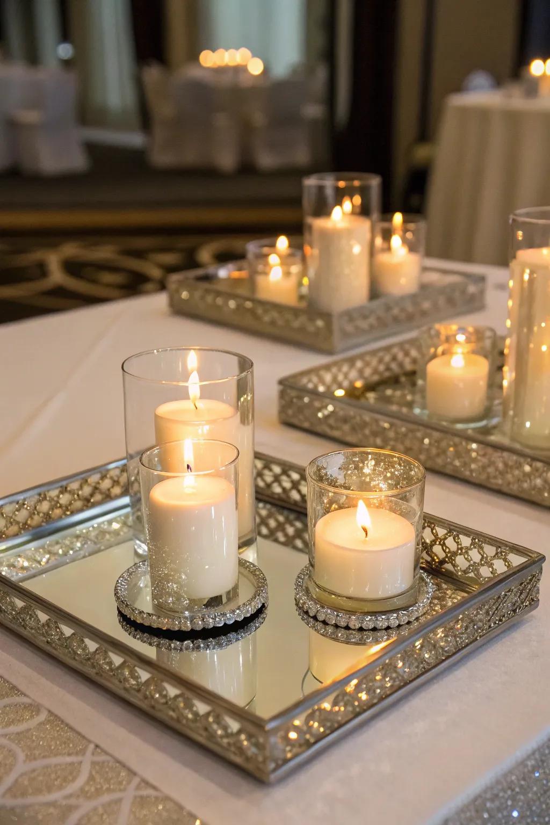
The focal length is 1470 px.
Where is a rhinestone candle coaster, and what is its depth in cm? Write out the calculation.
Position in the image: (189, 620)
Edges: (116, 601), (266, 600)
Size in the image = √((266 − 116)² + (601 − 600)²) = 150 px
Physical size ≈ 9.8 cm
Distance from the camera = focal length × physical size / size in the image = 1470 × 9.8 / 150 = 96.0 cm
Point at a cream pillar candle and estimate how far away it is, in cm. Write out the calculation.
Position in the image: (214, 430)
Edges: (188, 361), (252, 529)
Size in the image = √((252 − 188)² + (529 − 361)²) = 180 px
Physical size ≈ 12.6 cm
Distance from the camera = focal length × physical size / size in the image = 1470 × 12.6 / 180 = 102.9 cm
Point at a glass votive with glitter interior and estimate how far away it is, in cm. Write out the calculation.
Position in the image: (190, 522)
Edges: (189, 440), (194, 608)
Size in the image = √((194 − 189)² + (608 − 440)²) = 168 px
Physical size ≈ 10.7 cm
Distance from the camera = focal length × physical size / size in the image = 1470 × 10.7 / 168 = 93.6 cm
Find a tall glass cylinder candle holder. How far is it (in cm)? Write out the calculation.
Position in the image: (189, 414)
Edges: (170, 348), (239, 546)
Size in the image = √((239 − 170)² + (546 − 348)²) = 210 px
Physical size ≈ 14.8 cm
Distance from the camera = focal length × physical size / size in the image = 1470 × 14.8 / 210 = 103.6 cm
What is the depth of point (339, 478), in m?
1.006
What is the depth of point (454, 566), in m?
1.015
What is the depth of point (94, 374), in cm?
151.6
